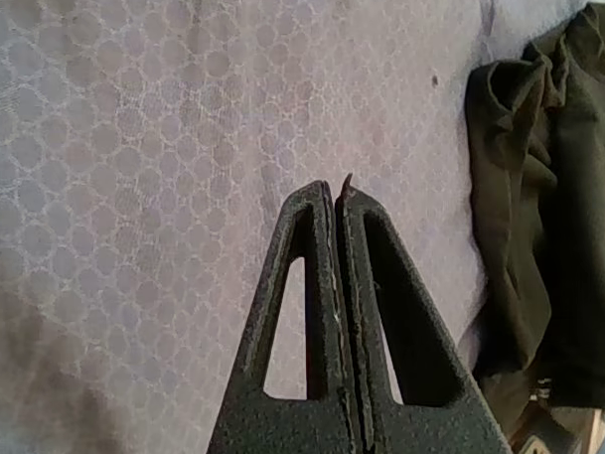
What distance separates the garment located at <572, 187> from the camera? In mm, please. ~402 mm
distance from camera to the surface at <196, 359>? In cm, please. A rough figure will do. ~18 cm
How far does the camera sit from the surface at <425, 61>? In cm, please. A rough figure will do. ~28 cm
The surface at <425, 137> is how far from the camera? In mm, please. ~289 mm
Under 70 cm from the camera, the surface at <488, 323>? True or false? True
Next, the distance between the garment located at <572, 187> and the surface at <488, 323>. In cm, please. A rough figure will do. ~10 cm
